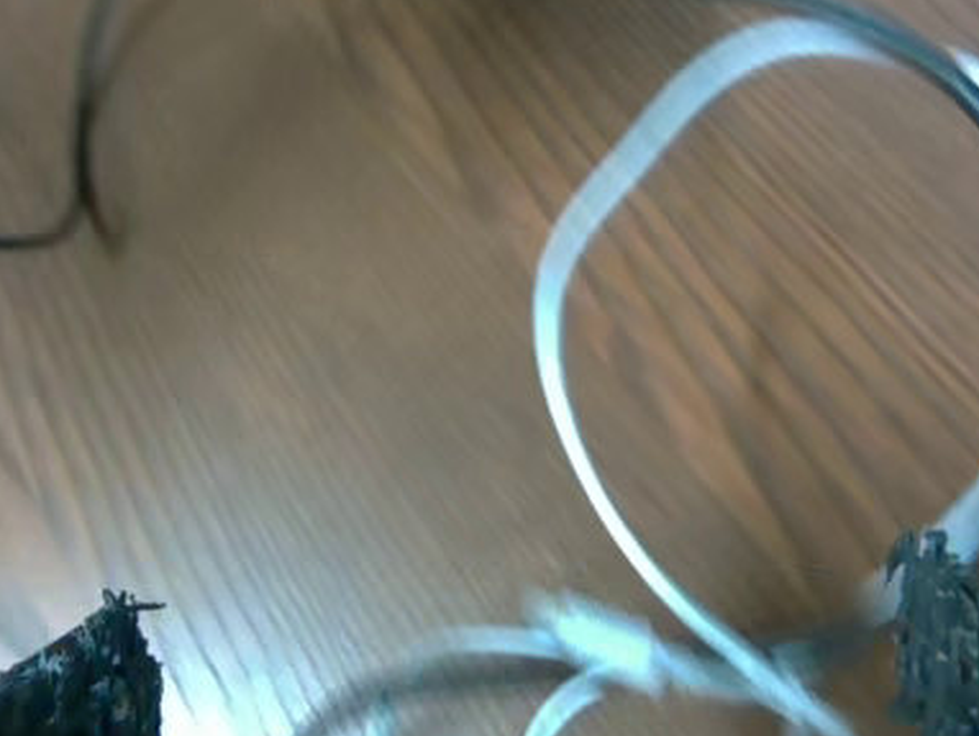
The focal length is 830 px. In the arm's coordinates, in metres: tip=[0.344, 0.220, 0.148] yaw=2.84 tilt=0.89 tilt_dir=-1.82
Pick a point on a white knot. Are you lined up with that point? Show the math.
White knot: pixel (634, 650)
Where the gripper would land if lowered straight down: (539, 731)
Gap right in the picture ≈ 0.028 m
Gap up in the picture ≈ 0.022 m
Picture right, in the arm's axes = (cos(yaw), sin(yaw)) = (cos(2.84), sin(2.84)) = (-0.955, 0.297)
Picture up, in the arm's axes = (-sin(yaw), cos(yaw)) = (-0.297, -0.955)
Move = gap right × picture right + gap up × picture up = 0.028 × (-0.955, 0.297) + 0.022 × (-0.297, -0.955) = (-0.033, -0.013) m
Goal = tip + move = (0.344, 0.220) + (-0.033, -0.013) = (0.311, 0.207) m
Length of the move = √((-0.033)² + (-0.013)²) = 0.035 m
Lined up (within 0.02 m)? 0.035 ≥ 0.02, so no
